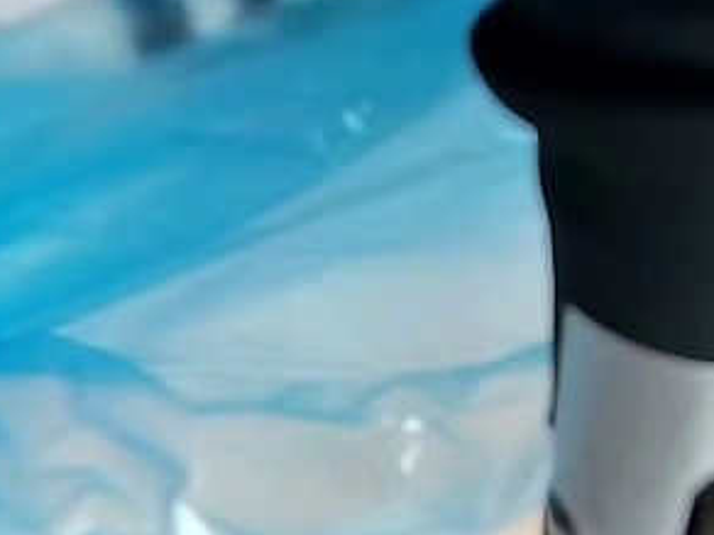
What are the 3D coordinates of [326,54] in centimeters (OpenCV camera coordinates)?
(-0.5, -3.7, 12.7)

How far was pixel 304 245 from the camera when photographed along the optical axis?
157mm

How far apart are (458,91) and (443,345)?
7.5 cm

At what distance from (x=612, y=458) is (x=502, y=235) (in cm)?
7.6

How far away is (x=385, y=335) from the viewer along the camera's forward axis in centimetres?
18.8

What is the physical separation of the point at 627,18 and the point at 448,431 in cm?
14.3

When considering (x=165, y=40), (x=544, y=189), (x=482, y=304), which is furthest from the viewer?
(x=482, y=304)

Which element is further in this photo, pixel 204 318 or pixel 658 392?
pixel 204 318

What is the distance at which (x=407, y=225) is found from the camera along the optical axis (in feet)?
0.503

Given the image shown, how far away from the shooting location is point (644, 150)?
0.061 m

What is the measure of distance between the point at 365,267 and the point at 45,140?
7.5 centimetres

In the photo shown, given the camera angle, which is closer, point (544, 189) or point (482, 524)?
point (544, 189)

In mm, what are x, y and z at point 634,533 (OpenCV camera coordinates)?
(34, 32, 93)

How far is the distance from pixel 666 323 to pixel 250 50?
0.280 feet

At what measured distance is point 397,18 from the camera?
0.415ft

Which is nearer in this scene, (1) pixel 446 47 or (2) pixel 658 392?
(2) pixel 658 392

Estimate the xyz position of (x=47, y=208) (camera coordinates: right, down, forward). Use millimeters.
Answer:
(-55, -11, 132)

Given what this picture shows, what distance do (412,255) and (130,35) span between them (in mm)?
75

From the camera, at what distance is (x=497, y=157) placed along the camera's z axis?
5.29 inches

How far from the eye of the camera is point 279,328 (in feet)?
0.577

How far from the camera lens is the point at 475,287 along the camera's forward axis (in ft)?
0.558

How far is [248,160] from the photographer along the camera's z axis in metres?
0.130

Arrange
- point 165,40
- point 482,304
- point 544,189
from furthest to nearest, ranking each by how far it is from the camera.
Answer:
point 482,304, point 165,40, point 544,189
